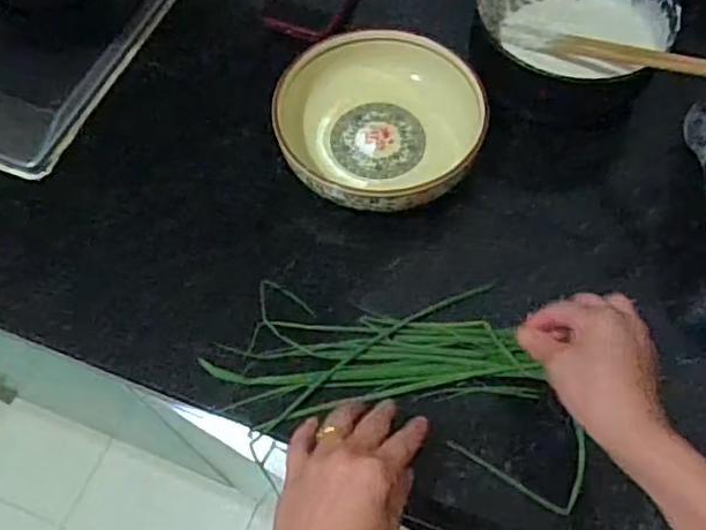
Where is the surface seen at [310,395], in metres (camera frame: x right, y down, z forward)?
(-0.031, 0.096, 0.500)

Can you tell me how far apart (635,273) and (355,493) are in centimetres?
30.8

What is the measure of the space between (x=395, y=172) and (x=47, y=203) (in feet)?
1.001

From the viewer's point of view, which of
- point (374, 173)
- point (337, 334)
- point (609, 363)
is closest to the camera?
point (609, 363)

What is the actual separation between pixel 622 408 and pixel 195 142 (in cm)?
42.8

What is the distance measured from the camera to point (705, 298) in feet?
1.769

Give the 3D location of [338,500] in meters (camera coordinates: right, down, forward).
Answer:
(-0.008, 0.134, 0.388)

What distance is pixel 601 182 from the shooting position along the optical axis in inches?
24.02

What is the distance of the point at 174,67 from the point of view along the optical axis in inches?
25.85

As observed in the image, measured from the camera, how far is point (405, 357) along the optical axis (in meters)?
0.515

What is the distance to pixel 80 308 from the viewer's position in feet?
1.815

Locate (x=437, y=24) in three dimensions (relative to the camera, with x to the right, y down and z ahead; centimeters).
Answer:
(8.7, -24.7, 69.3)

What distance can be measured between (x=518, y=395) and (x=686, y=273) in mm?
183

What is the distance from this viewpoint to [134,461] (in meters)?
1.164

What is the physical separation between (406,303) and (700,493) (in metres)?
0.251

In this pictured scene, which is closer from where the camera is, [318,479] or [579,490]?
[318,479]

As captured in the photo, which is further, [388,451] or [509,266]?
[509,266]

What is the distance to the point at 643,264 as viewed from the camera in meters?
0.556

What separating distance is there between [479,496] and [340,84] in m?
0.354

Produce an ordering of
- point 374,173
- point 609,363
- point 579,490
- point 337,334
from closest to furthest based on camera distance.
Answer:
point 609,363, point 579,490, point 337,334, point 374,173

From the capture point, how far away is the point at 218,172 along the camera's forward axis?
2.003 ft

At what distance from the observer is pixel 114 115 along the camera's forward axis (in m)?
0.631
